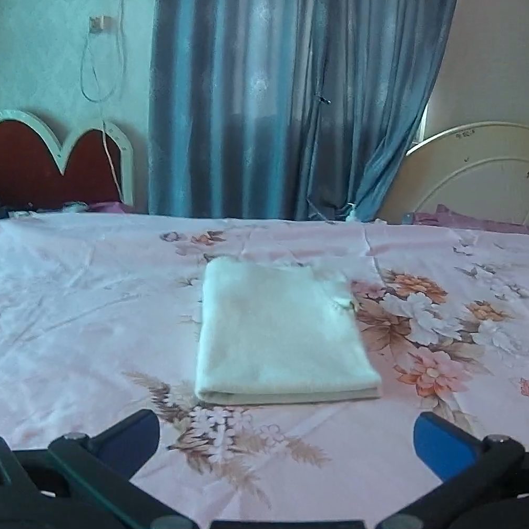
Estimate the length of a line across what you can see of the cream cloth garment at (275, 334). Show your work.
Physical size ≈ 18.6 cm
Edge pixels: (201, 329), (361, 341)
Size in pixels = √((361 − 201)² + (341 − 329)²) = 160 px
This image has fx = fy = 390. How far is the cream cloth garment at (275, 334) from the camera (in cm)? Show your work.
Depth = focal length × physical size ÷ size in pixels = 390 × 18.6 ÷ 160 = 45.3 cm
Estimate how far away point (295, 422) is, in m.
0.350
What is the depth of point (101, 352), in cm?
41.1
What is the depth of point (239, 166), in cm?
172.0
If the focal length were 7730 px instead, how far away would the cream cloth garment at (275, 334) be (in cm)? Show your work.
Depth = focal length × physical size ÷ size in pixels = 7730 × 18.6 ÷ 160 = 898.6 cm
